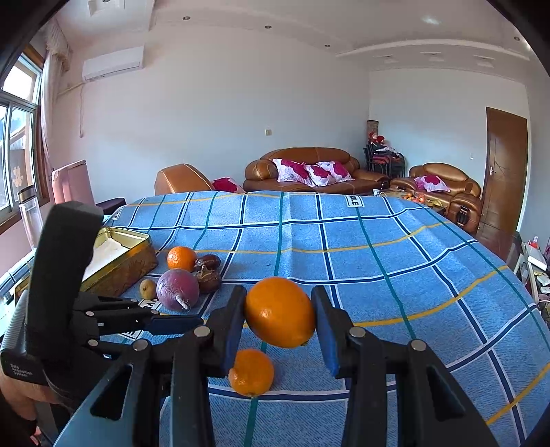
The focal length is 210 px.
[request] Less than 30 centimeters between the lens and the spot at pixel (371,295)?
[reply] Yes.
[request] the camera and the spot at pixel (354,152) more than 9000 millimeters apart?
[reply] No.
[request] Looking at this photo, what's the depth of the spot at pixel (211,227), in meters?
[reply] 0.422 meters.
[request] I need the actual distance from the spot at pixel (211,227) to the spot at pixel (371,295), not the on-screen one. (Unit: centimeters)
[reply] 32.6 centimeters.
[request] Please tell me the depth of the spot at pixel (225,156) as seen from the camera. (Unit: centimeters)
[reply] 258.6 centimeters.
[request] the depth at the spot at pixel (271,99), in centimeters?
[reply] 258.9 centimeters.
